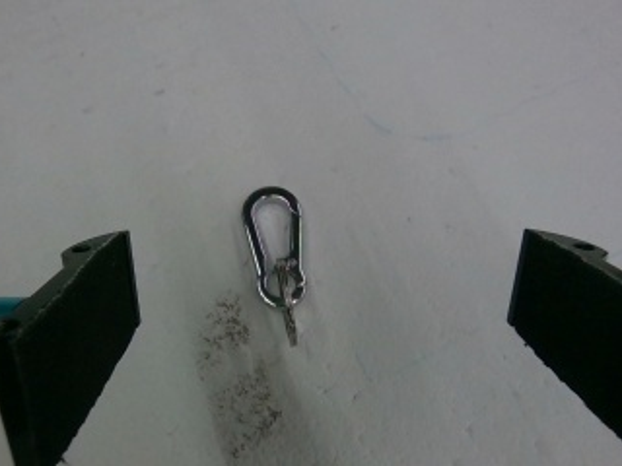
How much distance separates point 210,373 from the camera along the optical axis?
0.146 metres

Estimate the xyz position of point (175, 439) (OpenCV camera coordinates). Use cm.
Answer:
(-4.5, 7.0, 13.8)

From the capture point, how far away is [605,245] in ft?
0.570

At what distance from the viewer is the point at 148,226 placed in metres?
0.163

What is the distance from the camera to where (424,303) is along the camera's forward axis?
0.161 m

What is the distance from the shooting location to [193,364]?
5.78 inches

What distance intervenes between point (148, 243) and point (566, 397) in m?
0.161

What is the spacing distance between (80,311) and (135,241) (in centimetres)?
9.3

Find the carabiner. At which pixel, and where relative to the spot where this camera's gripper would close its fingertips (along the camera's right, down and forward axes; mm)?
[275, 241], offset (-14, -3, 51)

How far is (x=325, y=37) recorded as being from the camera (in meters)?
0.200

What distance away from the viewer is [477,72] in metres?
0.199

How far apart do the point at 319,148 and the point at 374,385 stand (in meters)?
0.096

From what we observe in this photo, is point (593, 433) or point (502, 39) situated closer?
point (593, 433)

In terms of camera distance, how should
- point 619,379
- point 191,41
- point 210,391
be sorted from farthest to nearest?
point 191,41, point 210,391, point 619,379

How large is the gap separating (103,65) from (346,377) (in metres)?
0.171

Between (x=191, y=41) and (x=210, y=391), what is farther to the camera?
(x=191, y=41)

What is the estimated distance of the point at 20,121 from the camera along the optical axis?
0.174 meters

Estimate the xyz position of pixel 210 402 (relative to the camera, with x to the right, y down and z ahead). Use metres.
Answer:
(-0.035, 0.059, 0.143)
